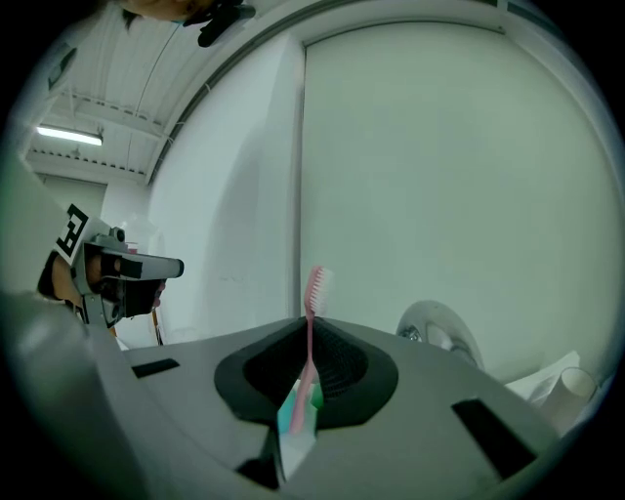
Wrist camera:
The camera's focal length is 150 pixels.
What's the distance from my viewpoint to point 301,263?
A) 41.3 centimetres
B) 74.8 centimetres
A
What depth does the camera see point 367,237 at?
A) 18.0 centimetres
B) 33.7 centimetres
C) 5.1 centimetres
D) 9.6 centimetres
B
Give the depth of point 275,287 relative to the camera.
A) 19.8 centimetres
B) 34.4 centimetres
B
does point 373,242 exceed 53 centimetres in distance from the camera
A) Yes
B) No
B
